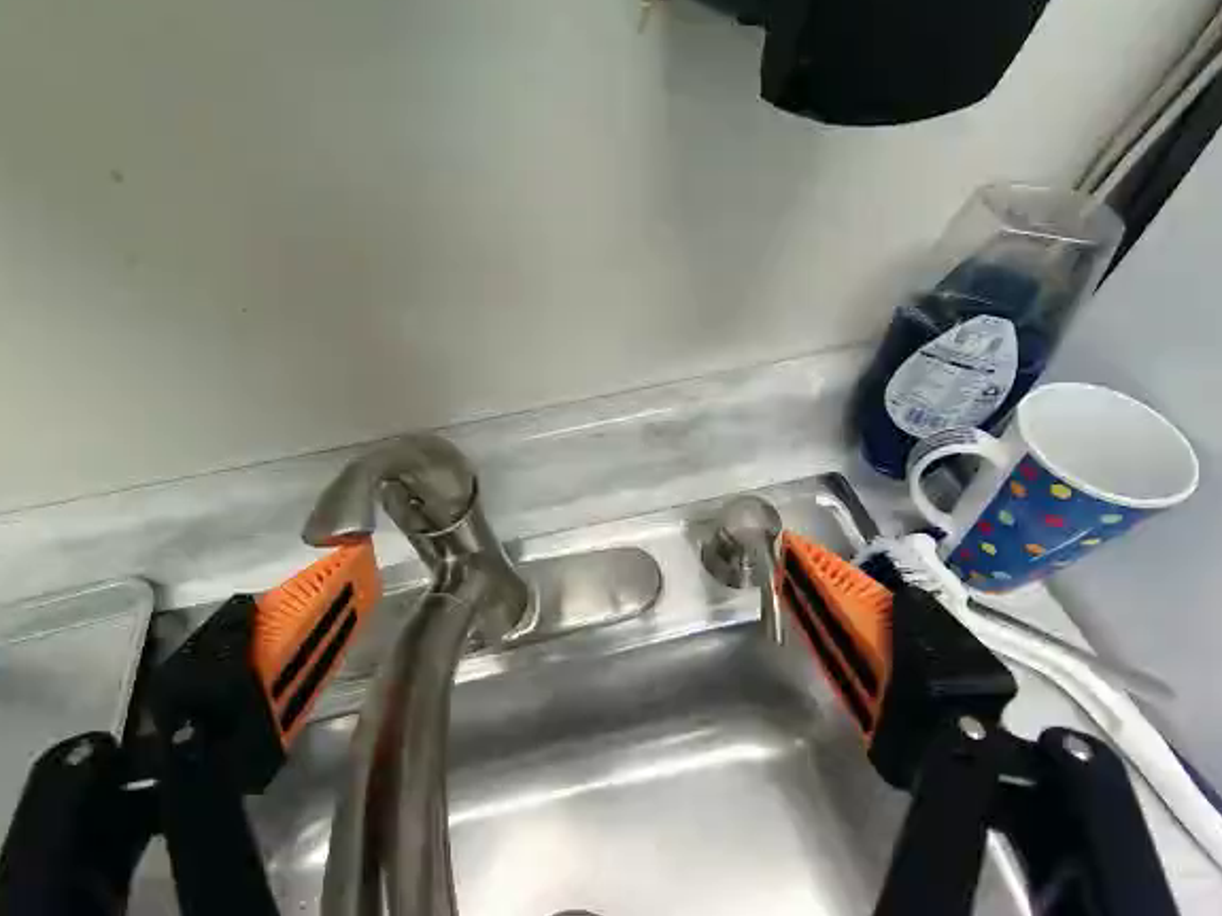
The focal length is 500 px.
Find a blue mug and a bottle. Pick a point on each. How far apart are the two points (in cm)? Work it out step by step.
Blue mug: pixel (1089, 462), depth: about 27.7 cm
Bottle: pixel (1023, 253), depth: about 26.0 cm
Gap across the image: about 12.3 cm
Depth gap = 27.7 - 26.0 = 1.7 cm
Distance = sqrt(gap across the image^2 + depth gap^2) = sqrt(12.3^2 + 1.7^2) = 12.4 cm
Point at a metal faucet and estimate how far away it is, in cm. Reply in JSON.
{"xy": [389, 866], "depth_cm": 13.7}
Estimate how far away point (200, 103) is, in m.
0.206
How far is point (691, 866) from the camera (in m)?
0.435
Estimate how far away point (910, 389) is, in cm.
34.6
